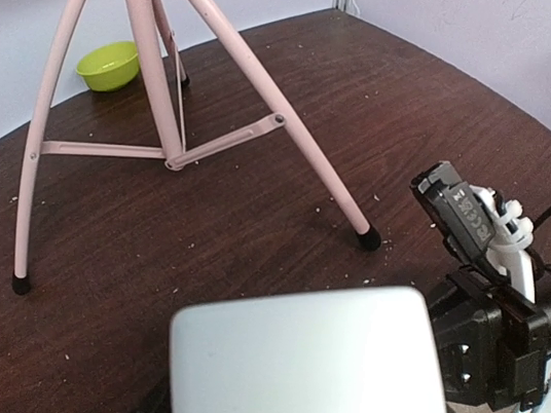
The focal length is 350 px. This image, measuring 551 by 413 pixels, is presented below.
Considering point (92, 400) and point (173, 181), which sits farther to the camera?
point (173, 181)

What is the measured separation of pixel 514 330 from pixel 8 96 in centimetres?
68.4

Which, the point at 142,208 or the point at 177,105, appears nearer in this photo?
the point at 142,208

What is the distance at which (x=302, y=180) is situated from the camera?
0.377m

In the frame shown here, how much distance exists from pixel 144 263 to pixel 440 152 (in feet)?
1.225

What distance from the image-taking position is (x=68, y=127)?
0.446 metres

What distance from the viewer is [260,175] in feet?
1.249

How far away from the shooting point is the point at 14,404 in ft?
0.706

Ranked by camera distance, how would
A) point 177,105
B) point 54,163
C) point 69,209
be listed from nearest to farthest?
point 69,209, point 54,163, point 177,105

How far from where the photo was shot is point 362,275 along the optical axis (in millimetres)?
304

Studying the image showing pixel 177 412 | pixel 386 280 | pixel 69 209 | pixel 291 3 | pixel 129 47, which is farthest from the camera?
pixel 291 3

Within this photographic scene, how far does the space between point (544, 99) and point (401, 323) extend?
0.674m

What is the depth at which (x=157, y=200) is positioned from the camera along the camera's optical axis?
0.358m

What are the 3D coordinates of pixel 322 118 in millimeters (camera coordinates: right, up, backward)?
(61, 116, -445)

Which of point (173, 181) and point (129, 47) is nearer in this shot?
point (173, 181)

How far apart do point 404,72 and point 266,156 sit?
318mm

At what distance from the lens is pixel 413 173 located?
1.266ft

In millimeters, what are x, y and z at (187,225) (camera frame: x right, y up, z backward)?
(-88, -19, -339)

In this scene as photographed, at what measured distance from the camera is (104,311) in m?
0.279

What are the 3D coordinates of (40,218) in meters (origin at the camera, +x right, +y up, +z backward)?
(-0.276, -0.013, -0.343)

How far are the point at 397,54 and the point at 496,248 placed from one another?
0.529 meters

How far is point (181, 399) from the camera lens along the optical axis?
54mm

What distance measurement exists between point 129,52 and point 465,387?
62.1cm
